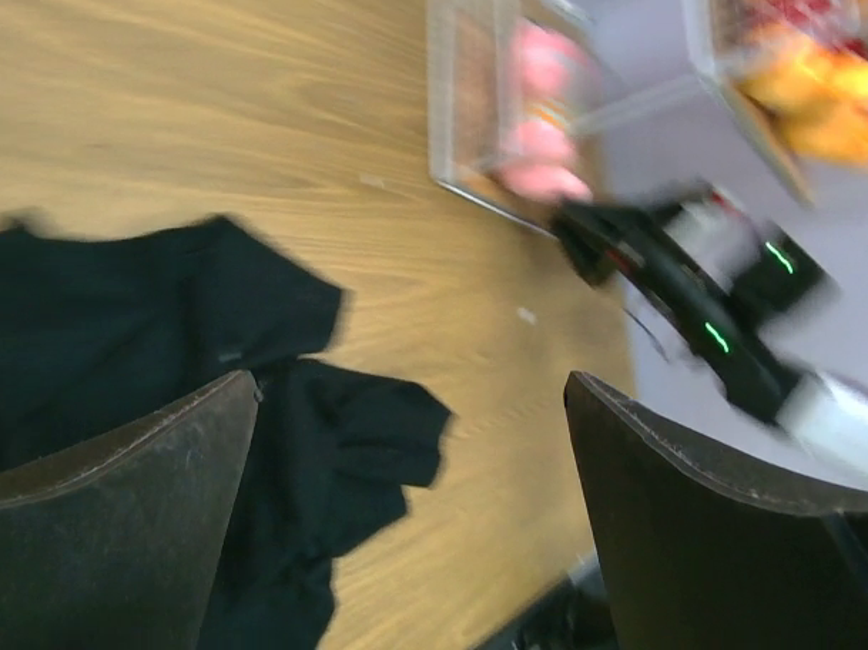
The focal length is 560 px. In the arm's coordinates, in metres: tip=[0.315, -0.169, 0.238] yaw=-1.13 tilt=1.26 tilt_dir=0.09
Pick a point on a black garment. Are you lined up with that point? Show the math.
Black garment: pixel (93, 332)
Where the gripper would land, going straight down: (112, 413)
Error right in the image ≈ -0.020 m
Error up in the image ≈ 0.038 m
Image right, in the arm's axes = (cos(yaw), sin(yaw)) = (cos(-1.13), sin(-1.13)) = (0.427, -0.904)
Image up, in the arm's axes = (-sin(yaw), cos(yaw)) = (0.904, 0.427)
Move = error right · image right + error up · image up = -0.020 · (0.427, -0.904) + 0.038 · (0.904, 0.427) = (0.026, 0.034) m
Goal = tip + move = (0.315, -0.169) + (0.026, 0.034) = (0.341, -0.135) m
Length of the move = √(0.026² + 0.034²) = 0.043 m
Lined up (within 0.02 m)? 0.043 ≥ 0.02, so no
